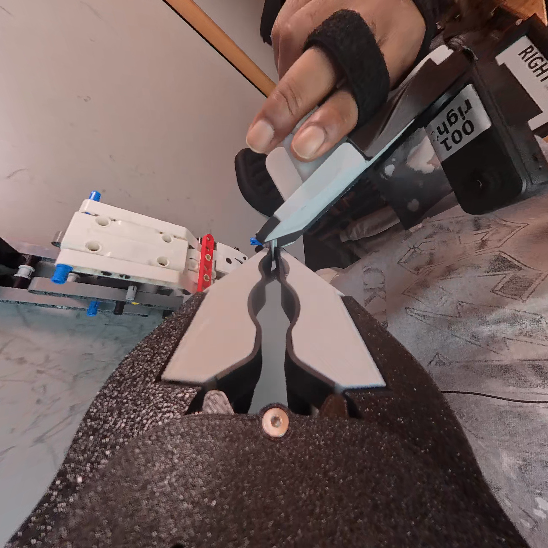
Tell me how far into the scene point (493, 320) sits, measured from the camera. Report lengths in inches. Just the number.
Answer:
8.2
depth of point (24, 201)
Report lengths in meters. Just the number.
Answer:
0.171
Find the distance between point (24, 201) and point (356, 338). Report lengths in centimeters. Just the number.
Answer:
24.5
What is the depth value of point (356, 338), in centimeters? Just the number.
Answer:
7.7
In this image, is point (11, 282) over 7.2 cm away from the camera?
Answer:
yes
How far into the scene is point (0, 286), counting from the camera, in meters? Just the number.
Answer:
0.142
